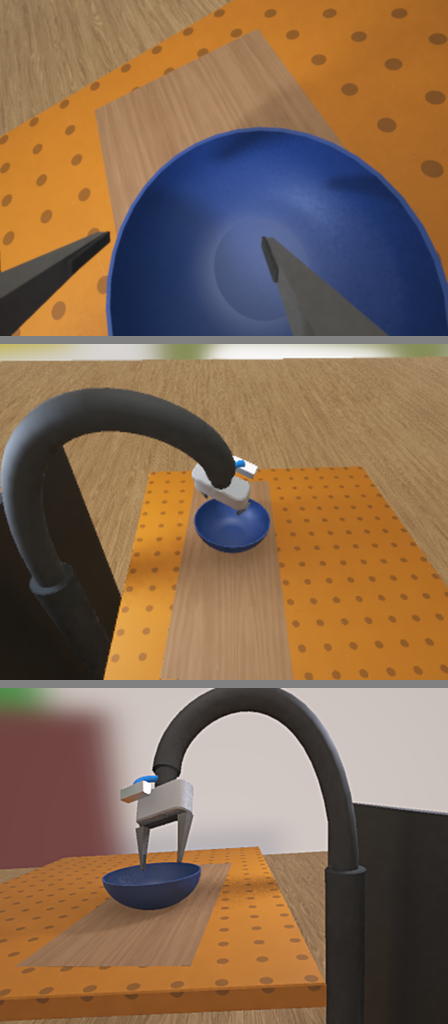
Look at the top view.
Compare the spot at (142, 313) with the bowl near (289, 197): which one is closer to the camera?
I'd say the spot at (142, 313).

Estimate the real-world distance between the bowl near (289, 197) and the spot at (380, 237). Roughly is fine.
Best guess: 0.07m.

Out of the spot at (76, 26) and the spot at (305, 211), which one is the farther away?
Probably the spot at (76, 26).

Which of these two is further from the camera: the spot at (312, 218), the spot at (380, 237)?
The more distant is the spot at (312, 218).

What is the distance between the spot at (359, 42) and the spot at (76, 26), measured point to point? Roughly is fine.
Around 2.30m, point to point.

Calculate the distance from the spot at (312, 218) to the spot at (142, 313). Roughly is fine.
Estimated: 0.15m.

